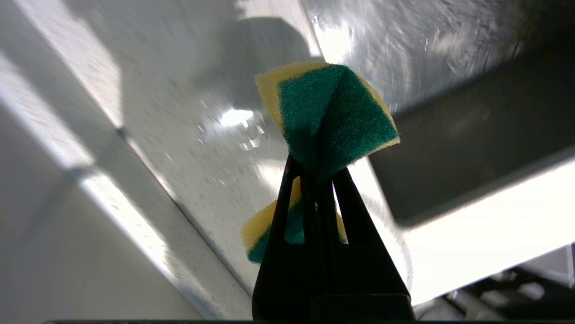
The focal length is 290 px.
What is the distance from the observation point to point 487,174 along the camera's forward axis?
28.1 centimetres

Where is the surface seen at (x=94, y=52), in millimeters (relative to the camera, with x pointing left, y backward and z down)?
(123, -184, -72)

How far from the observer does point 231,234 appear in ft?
0.843

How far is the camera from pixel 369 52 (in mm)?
407

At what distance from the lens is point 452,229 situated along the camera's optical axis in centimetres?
26.6

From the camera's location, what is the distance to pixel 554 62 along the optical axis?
0.375 metres

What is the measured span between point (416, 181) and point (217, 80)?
0.234 m

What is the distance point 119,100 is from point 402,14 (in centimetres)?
36.8

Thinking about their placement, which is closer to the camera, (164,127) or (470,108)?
(164,127)

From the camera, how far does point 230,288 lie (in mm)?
257

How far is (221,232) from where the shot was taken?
0.256m

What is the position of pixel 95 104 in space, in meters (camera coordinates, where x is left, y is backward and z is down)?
(0.128, -0.195, -0.042)

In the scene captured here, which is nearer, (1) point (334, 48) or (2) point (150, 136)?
(2) point (150, 136)

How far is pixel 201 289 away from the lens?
21.7cm

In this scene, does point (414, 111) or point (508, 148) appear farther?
point (414, 111)

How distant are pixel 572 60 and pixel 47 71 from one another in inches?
21.34

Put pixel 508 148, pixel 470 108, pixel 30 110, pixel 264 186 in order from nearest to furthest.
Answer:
pixel 30 110 < pixel 264 186 < pixel 508 148 < pixel 470 108

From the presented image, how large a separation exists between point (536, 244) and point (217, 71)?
0.333m

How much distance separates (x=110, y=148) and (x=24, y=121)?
0.047 metres

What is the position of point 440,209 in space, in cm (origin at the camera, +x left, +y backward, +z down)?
(-14.3, -27.2, 4.0)

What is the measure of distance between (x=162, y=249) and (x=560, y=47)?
1.781 feet

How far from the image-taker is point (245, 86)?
205 millimetres

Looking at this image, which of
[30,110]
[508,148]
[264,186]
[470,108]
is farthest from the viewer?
[470,108]
